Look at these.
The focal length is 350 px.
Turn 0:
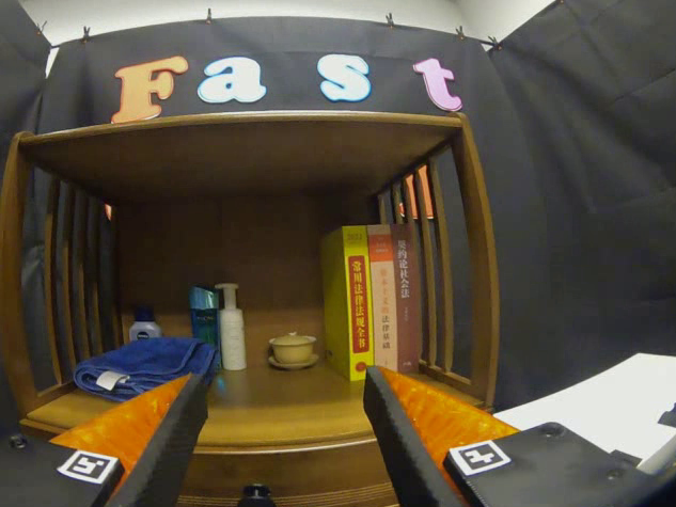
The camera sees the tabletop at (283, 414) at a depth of forty centimetres.
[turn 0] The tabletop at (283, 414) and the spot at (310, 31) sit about one hundred fifty-six centimetres from each other.
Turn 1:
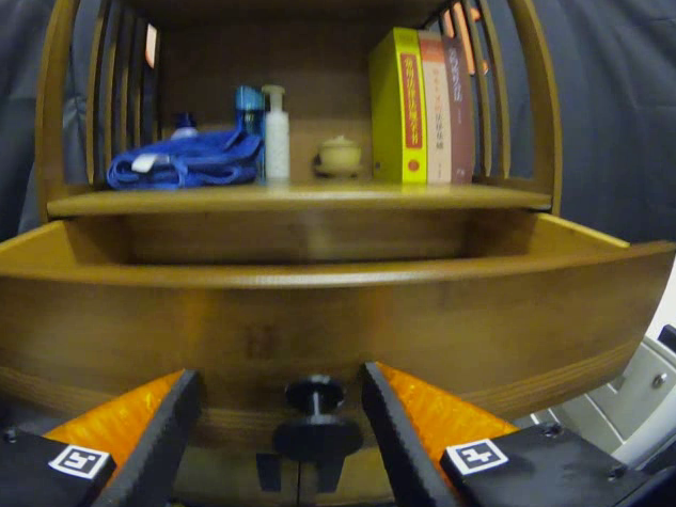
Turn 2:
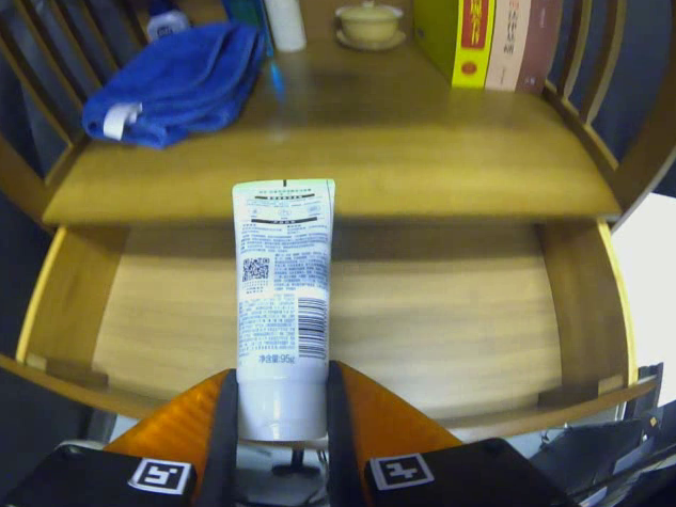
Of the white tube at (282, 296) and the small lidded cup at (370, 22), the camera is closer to the white tube.
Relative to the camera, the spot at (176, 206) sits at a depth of twenty-six centimetres.
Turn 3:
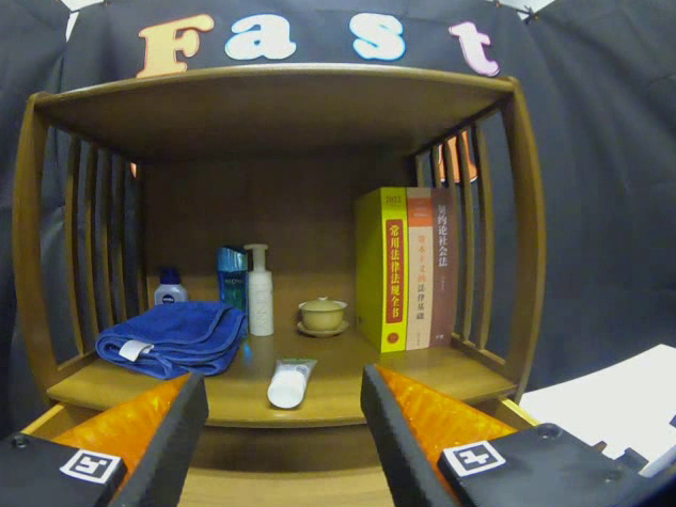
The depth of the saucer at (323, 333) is sixty-one centimetres.
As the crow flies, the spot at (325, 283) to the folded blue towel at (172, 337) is thirty centimetres.
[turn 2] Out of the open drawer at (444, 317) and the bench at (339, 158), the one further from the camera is the open drawer.
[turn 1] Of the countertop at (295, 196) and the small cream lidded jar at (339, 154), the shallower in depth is the countertop.
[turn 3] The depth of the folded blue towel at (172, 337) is forty-two centimetres.
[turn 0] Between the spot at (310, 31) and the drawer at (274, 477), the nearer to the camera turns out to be the drawer at (274, 477).
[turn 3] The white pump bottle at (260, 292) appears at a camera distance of sixty-one centimetres.
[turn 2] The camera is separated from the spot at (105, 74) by twenty-nine centimetres.
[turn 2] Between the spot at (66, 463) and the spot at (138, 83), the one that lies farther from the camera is the spot at (138, 83).
